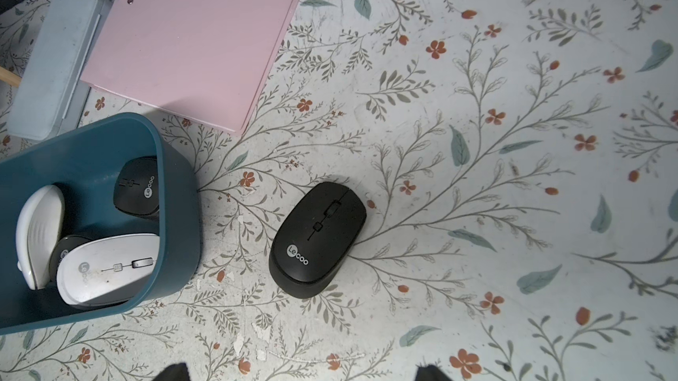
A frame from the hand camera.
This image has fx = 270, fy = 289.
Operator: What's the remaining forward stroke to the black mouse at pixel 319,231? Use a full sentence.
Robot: The black mouse at pixel 319,231 lies ahead of the gripper tips, along the gripper axis, by 12.8 cm.
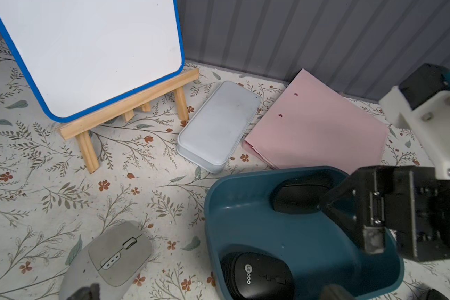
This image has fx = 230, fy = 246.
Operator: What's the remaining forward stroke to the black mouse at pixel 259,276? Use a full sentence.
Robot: The black mouse at pixel 259,276 lies ahead of the gripper tips, along the gripper axis, by 13.0 cm.
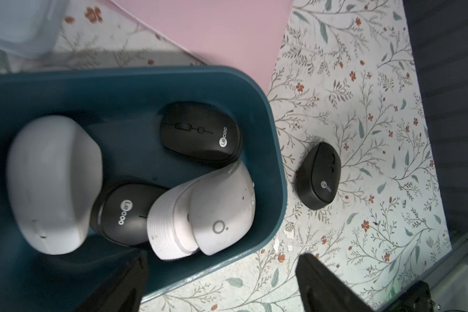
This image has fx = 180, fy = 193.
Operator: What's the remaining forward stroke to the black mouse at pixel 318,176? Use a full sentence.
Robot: The black mouse at pixel 318,176 lies ahead of the gripper tips, along the gripper axis, by 14.6 cm.
